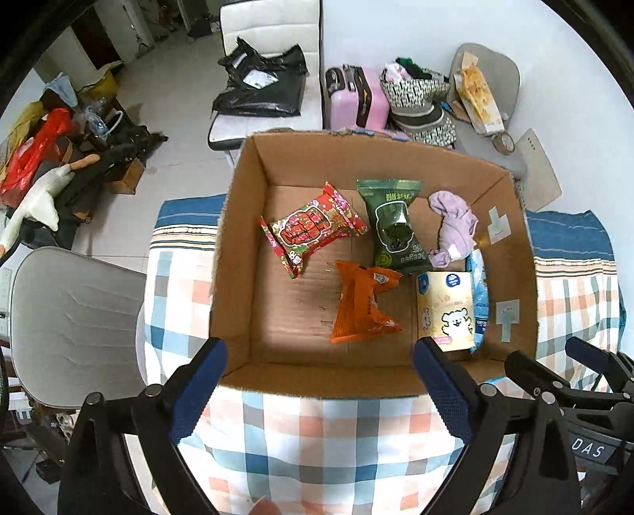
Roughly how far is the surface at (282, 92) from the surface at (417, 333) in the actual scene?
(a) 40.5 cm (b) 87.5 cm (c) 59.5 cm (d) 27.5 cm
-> (b)
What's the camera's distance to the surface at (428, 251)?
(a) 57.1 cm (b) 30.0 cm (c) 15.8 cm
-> (b)
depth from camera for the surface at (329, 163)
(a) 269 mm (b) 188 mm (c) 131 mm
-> (a)
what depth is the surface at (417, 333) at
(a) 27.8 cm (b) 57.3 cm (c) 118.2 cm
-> (a)
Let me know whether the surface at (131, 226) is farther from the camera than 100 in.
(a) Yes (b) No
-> (b)
